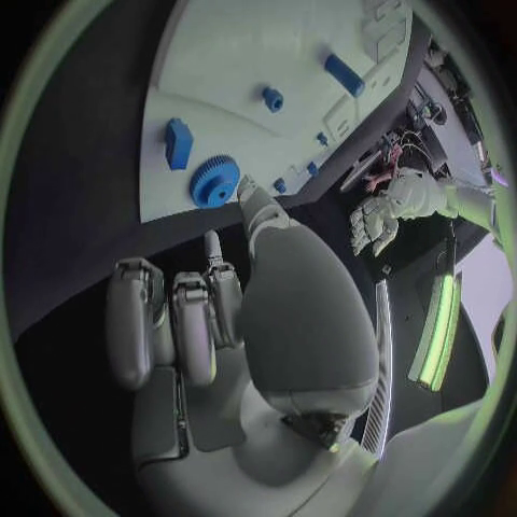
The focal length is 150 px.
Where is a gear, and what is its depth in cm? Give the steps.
Pixel: (215, 179)
Opposite edges: (193, 203), (235, 161)
Size in the image = √((235 - 193)² + (203 - 161)²) = 59 px
Physical size ≈ 5.9 cm
Distance from the camera = focal length × physical size / size in the image = 150 × 5.9 / 59 = 15.0 cm
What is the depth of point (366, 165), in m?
1.104
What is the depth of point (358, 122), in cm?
21.6
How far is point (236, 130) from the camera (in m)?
0.117
